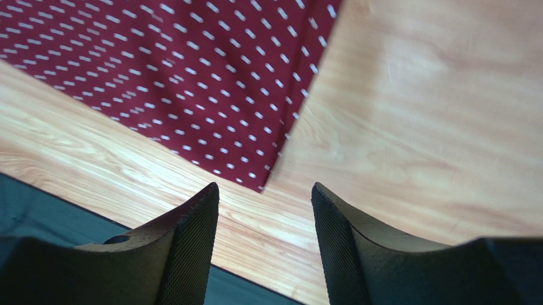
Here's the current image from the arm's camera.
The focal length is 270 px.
direct distance the point at (505, 189)–the black strip located at (38, 216) (centimetres) ... 46
depth order the point at (505, 189) vs the black strip located at (38, 216) - farther ... black strip located at (38, 216)
nearest to cam (the point at (373, 272)|the point at (286, 64)) ... point at (373, 272)
the point at (286, 64) to the point at (516, 173) dist (centimetres) ... 16
the point at (294, 267) range from camera (centimetres) ... 26
